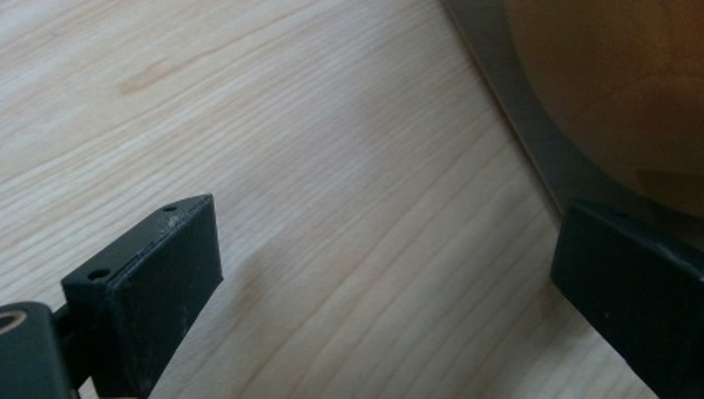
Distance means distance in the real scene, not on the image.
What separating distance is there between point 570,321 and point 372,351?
0.06 metres

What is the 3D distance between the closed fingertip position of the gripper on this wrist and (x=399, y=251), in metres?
0.01

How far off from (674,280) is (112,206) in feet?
0.47

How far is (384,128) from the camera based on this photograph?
0.425 feet

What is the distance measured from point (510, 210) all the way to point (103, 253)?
11.3 centimetres

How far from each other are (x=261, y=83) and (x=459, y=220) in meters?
0.09

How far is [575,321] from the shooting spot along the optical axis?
0.11m

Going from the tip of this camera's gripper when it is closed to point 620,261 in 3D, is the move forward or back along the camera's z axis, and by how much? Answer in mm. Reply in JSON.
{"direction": "back", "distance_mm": 40}

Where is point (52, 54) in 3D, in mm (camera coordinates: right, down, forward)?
(-112, -55, 134)

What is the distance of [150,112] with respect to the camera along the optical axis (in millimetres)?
127

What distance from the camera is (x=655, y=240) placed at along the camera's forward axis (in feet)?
0.23

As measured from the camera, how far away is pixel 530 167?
12.7 centimetres

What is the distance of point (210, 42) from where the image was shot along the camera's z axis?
0.14 meters

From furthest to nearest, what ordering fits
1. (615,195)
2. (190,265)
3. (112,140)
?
(112,140), (615,195), (190,265)

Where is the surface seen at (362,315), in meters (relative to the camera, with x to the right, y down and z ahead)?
(0.003, 0.034, 0.107)

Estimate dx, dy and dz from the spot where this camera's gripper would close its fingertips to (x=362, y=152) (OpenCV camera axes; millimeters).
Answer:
(-6, -24, 12)

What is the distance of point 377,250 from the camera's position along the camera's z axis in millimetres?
114

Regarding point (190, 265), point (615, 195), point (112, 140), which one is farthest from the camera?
point (112, 140)

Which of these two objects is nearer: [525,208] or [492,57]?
[525,208]

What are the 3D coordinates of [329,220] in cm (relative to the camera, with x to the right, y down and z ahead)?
(-0.7, 0.7, 11.7)

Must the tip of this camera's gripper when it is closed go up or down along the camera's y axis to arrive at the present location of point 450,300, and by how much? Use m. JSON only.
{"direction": "down", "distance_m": 0.023}

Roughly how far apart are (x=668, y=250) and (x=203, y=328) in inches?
4.39

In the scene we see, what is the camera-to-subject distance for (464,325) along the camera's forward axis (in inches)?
4.23

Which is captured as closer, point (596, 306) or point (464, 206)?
point (596, 306)

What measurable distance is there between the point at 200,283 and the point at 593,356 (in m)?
0.11

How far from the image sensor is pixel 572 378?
104mm

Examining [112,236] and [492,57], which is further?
[492,57]
